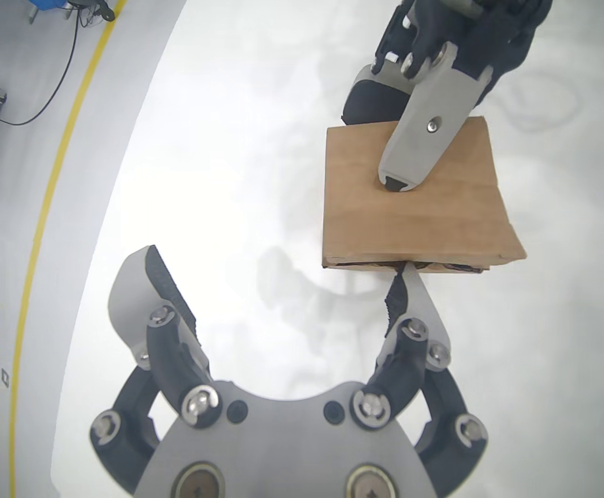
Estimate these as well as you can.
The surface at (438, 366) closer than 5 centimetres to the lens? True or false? false
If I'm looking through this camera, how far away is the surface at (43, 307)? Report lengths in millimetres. 1345
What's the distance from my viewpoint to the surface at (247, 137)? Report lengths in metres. 0.232
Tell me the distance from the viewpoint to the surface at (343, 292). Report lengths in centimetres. 20.4
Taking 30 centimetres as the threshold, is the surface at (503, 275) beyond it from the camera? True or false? false
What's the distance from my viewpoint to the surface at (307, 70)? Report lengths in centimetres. 21.7
